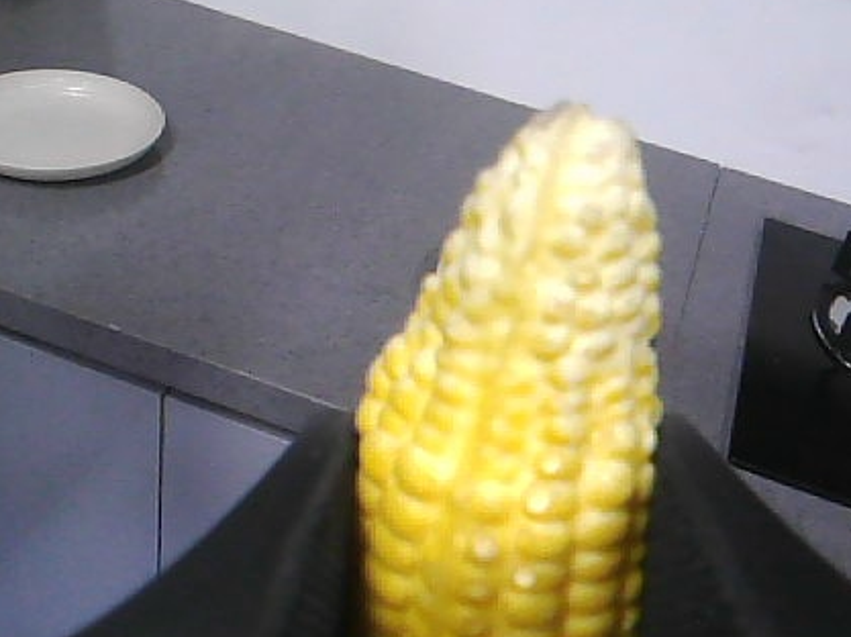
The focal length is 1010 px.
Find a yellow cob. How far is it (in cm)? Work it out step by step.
Pixel: (511, 409)
Endpoints: (360, 427), (654, 440)
Apparent size = sqrt((654 - 360)^2 + (440 - 427)^2) = 294 px
True size ≈ 3.3 cm
Distance from the camera = focal length * true size / apparent size = 1010 * 3.3 / 294 = 11.3 cm
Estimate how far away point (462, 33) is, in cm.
122.4
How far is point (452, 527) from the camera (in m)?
0.102
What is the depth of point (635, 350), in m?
0.111
